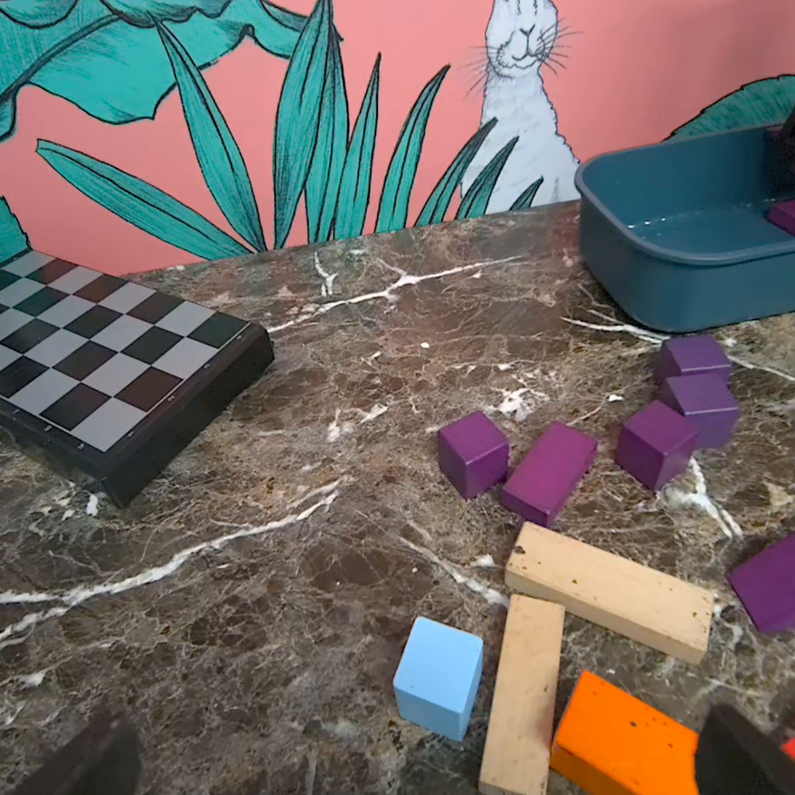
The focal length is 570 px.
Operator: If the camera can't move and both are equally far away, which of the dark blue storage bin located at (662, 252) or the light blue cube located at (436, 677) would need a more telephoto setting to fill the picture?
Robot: the light blue cube
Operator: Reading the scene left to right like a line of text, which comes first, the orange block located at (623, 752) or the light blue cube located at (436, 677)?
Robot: the light blue cube
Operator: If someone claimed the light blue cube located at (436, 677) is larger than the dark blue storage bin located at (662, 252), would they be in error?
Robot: yes
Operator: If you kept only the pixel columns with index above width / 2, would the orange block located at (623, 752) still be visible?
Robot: yes
